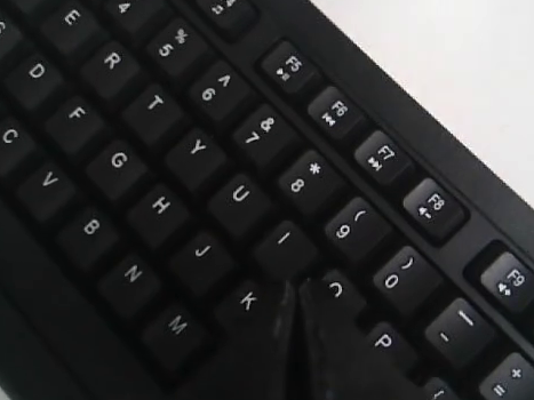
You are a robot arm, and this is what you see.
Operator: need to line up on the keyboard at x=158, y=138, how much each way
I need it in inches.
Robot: left: 1.5, then up: 1.2
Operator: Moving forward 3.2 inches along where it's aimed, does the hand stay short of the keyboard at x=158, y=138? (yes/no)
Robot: no
